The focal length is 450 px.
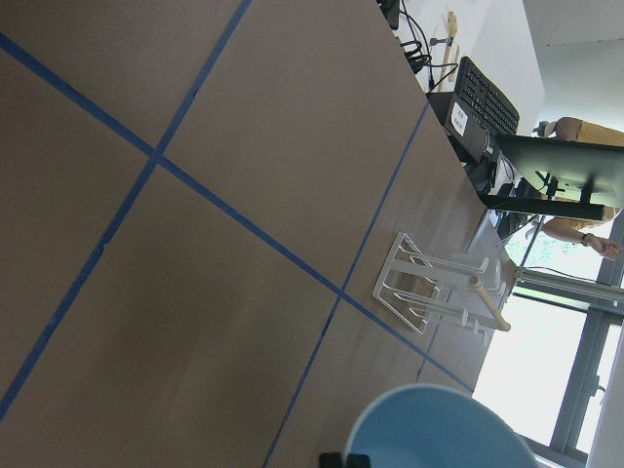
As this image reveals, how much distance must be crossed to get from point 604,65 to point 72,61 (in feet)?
7.913

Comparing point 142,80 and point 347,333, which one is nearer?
point 142,80

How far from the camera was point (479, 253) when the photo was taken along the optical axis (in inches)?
45.96

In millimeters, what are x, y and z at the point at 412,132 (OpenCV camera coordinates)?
(183, -191, 827)

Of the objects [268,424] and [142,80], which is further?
[268,424]

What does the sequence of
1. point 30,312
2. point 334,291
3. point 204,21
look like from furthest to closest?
point 334,291 → point 204,21 → point 30,312

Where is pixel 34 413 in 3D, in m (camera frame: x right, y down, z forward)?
(-0.259, 0.166, 0.421)

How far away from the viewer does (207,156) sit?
20.16 inches

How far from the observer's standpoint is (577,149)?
3.105 ft

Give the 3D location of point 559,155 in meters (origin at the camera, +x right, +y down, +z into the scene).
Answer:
(0.554, -0.182, 1.017)

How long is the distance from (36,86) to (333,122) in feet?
1.278

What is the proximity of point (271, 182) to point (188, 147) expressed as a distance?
0.429 feet

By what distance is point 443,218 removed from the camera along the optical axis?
38.58 inches

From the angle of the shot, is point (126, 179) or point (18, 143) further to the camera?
point (126, 179)

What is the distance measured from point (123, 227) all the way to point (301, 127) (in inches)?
10.87

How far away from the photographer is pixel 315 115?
631mm

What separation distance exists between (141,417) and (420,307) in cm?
62.7

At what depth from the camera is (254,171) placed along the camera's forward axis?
1.863 ft

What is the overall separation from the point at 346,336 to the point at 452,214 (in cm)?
40.9

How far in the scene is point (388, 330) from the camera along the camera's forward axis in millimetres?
888

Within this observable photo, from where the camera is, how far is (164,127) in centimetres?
46.8

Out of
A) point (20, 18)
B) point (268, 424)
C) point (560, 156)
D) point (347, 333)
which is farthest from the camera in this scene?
point (560, 156)

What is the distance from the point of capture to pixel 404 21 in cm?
90.3
